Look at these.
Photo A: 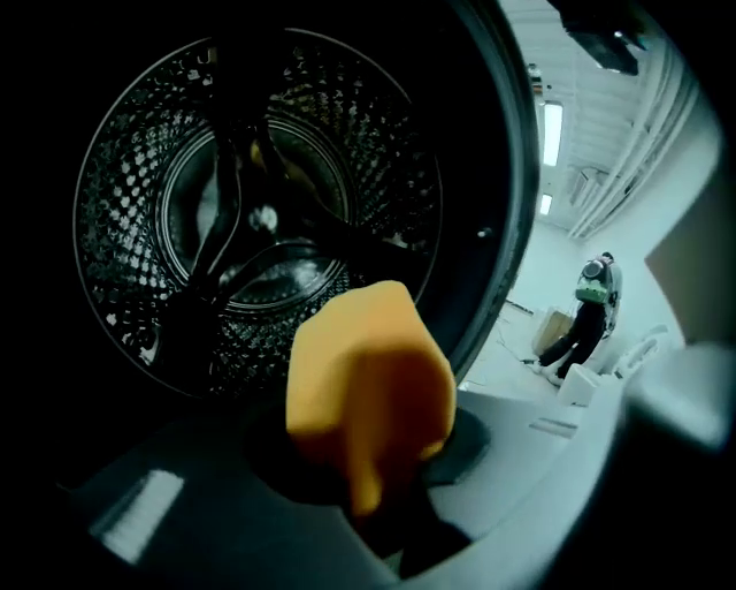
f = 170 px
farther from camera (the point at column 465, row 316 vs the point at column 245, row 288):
the point at column 245, row 288
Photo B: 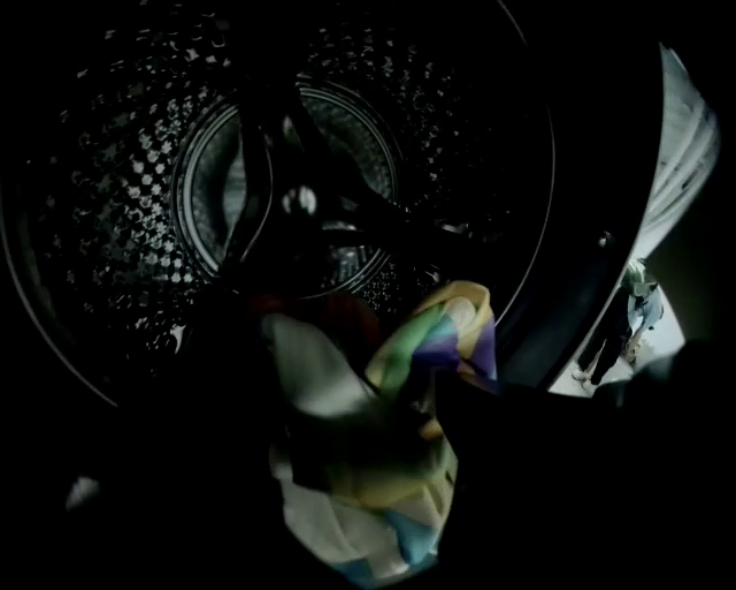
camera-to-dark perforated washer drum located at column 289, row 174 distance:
32 cm
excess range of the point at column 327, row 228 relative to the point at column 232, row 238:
10 cm
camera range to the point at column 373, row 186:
39 cm
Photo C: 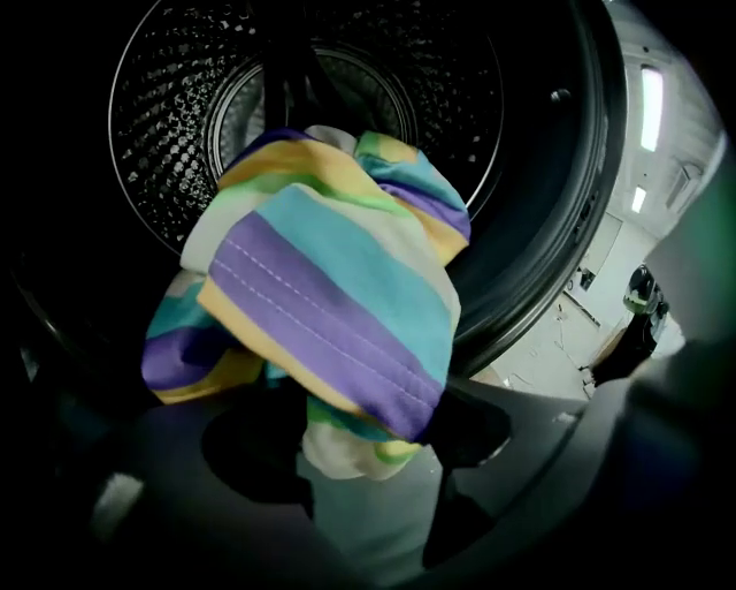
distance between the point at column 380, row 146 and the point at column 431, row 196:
6 cm
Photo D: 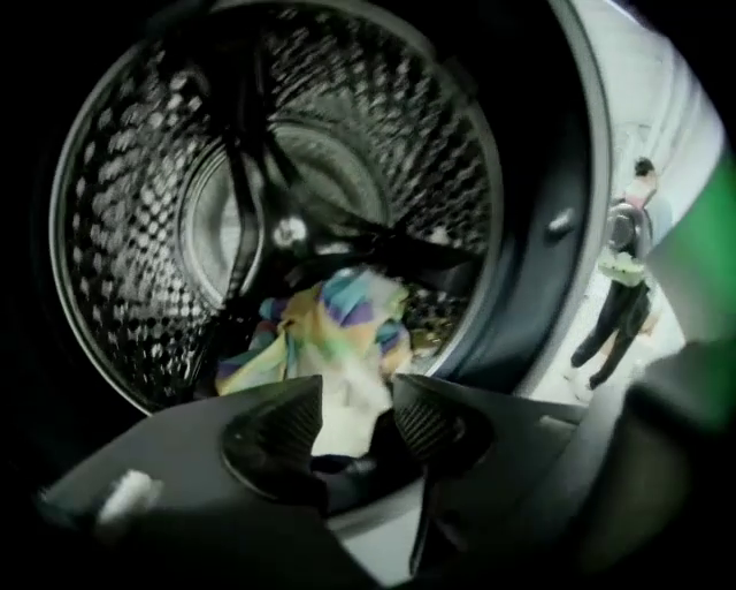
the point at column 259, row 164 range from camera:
30 cm
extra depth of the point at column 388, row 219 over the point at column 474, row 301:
29 cm
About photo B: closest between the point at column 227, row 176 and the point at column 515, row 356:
the point at column 515, row 356
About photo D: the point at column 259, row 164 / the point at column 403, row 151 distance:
31 cm
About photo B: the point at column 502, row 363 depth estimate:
15 cm
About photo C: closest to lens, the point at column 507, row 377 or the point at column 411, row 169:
the point at column 411, row 169
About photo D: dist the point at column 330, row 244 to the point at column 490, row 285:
40 cm
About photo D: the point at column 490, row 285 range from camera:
16 cm
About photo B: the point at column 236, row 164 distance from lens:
24 cm
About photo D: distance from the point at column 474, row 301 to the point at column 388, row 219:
36 cm
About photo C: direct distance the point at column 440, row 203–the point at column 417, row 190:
2 cm
